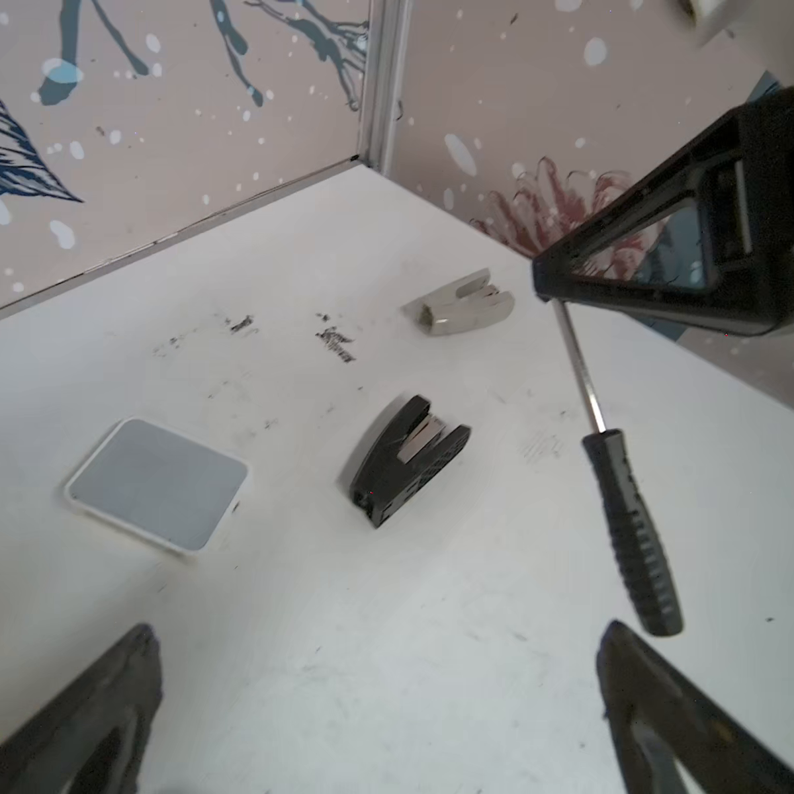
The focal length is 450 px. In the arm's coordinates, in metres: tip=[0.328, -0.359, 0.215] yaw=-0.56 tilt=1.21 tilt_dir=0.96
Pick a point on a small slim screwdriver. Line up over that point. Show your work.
Small slim screwdriver: pixel (630, 529)
Spot straight below the gripper: (325, 756)
Offset right in the picture ≈ 0.106 m
Offset up in the picture ≈ 0.051 m
Picture right, in the arm's axes = (cos(yaw), sin(yaw)) = (cos(-0.56), sin(-0.56)) = (0.847, -0.531)
Picture up, in the arm's axes = (-sin(yaw), cos(yaw)) = (0.531, 0.847)
Move = offset right × picture right + offset up × picture up = 0.106 × (0.847, -0.531) + 0.051 × (0.531, 0.847) = (0.117, -0.013) m
Goal = tip + move = (0.328, -0.359) + (0.117, -0.013) = (0.445, -0.372) m
Distance to move = √(0.117² + (-0.013)²) = 0.118 m
Lined up before the move (within 0.02 m)? 0.118 ≥ 0.02, so no
